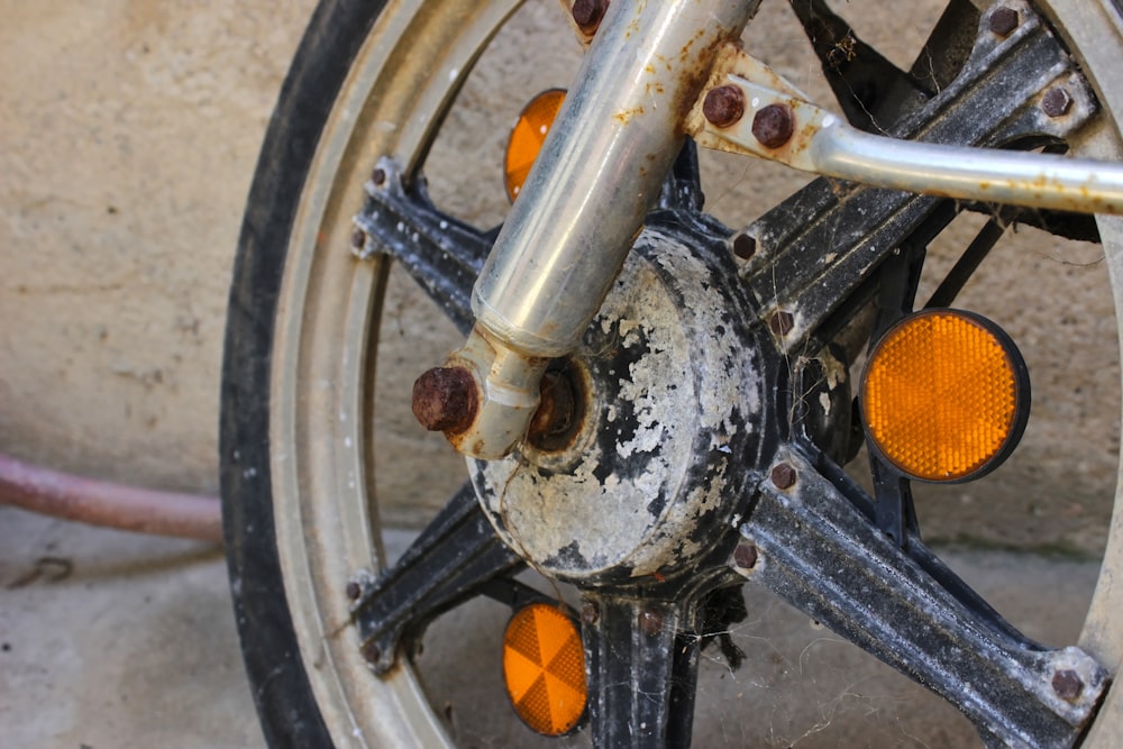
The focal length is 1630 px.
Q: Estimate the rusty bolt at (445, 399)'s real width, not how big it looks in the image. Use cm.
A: 2.5 centimetres
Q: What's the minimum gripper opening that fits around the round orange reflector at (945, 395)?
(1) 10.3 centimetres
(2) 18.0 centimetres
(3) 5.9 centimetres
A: 3
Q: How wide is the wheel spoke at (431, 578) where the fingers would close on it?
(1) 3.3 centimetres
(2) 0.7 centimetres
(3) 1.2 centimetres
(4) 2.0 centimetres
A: 1
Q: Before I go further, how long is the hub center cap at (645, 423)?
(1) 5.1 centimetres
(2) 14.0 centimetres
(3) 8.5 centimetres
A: 2
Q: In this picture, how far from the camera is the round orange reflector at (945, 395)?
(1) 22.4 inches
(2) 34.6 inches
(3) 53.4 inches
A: 1
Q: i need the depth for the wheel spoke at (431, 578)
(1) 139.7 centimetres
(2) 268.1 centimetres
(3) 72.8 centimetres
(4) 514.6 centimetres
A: 3
